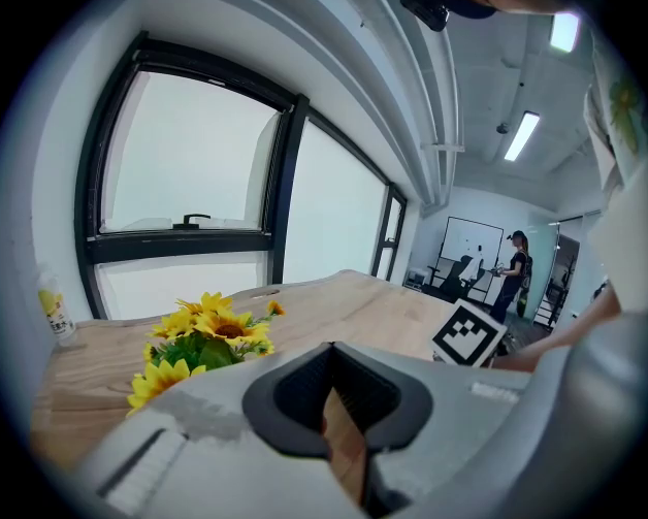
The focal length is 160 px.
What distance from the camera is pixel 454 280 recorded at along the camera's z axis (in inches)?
70.03

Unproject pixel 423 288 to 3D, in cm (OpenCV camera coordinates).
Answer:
(147.5, 42.8, 205.4)

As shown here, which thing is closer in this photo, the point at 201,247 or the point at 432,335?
the point at 432,335

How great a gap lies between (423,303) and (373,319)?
0.359 meters

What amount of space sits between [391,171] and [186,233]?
6.275 ft

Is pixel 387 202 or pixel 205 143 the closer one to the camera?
pixel 205 143

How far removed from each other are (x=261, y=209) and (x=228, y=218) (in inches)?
7.27

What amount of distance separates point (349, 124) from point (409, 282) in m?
3.334

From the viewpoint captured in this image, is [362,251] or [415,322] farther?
[362,251]

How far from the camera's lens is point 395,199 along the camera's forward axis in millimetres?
2206

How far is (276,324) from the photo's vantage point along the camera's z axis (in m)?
0.404

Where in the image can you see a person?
(513, 270)

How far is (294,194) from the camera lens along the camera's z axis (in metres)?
0.936

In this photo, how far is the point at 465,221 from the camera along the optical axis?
92.17 inches

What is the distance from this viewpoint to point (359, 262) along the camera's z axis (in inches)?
72.23

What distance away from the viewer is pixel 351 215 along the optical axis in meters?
1.466

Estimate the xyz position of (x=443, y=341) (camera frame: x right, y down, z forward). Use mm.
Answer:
(129, 88, 132)

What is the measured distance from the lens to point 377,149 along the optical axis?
3.787 feet
